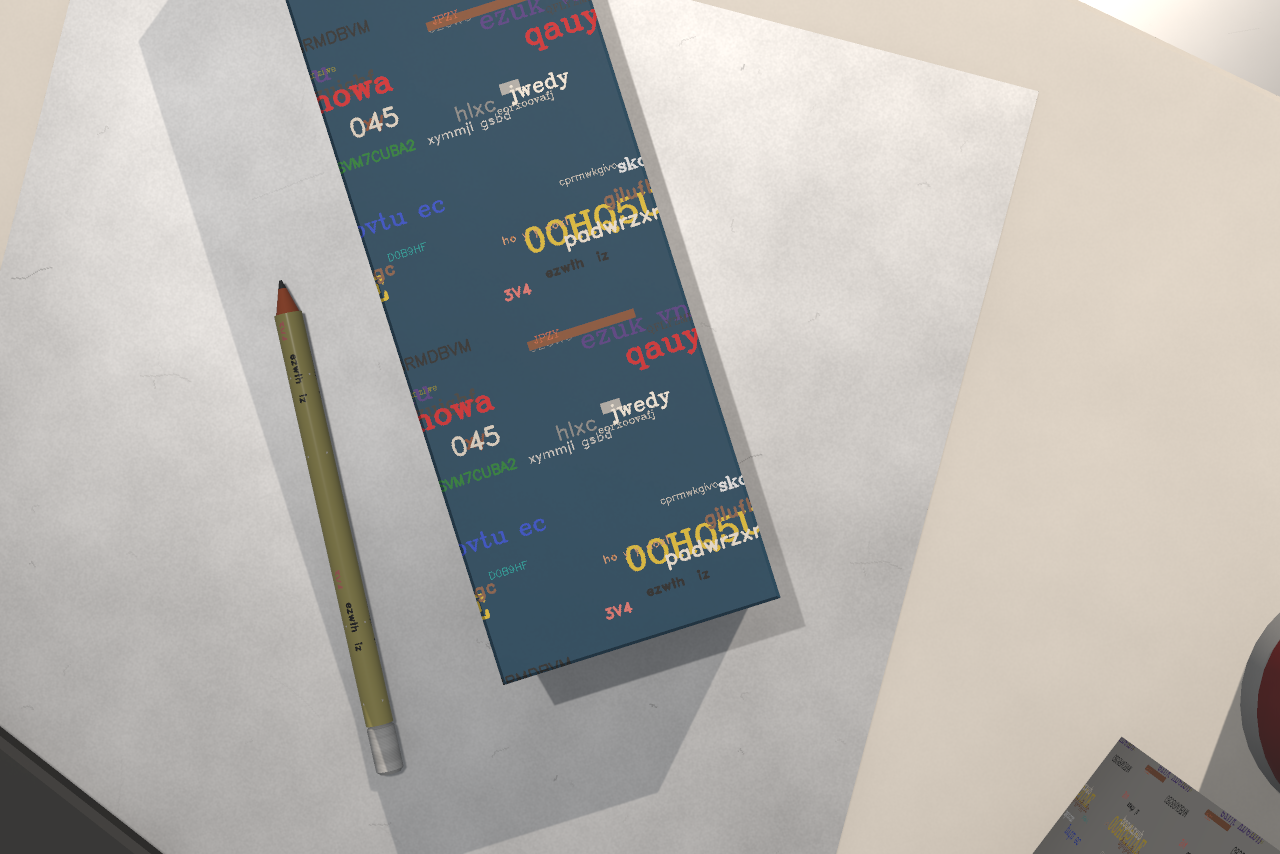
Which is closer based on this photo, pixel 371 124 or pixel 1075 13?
pixel 371 124

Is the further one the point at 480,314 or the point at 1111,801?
the point at 1111,801

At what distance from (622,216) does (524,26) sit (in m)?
0.05

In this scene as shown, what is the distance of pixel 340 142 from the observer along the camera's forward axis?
458 millimetres

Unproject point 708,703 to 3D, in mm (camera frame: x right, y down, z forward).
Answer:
(18, 74, 526)

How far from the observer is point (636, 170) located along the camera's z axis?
0.46 meters

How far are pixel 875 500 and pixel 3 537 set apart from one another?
0.769 feet

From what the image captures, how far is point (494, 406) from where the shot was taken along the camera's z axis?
0.46m

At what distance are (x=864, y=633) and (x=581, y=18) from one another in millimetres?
181

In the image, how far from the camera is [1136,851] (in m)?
0.46

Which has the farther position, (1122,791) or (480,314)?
(1122,791)

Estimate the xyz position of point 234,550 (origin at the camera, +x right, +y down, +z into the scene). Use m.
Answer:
(-0.109, 0.033, 0.526)

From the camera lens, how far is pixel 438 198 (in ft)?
1.50

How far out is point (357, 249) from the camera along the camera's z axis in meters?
0.53

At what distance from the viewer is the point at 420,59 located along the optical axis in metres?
0.46

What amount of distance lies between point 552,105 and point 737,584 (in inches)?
4.72

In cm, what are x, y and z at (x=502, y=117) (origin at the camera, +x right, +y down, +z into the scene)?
(-3.2, -7.2, 45.8)

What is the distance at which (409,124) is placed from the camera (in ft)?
1.50

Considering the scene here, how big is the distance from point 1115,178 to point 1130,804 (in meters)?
0.17

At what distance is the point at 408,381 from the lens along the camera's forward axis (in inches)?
18.07

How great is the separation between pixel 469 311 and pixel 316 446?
0.269 ft
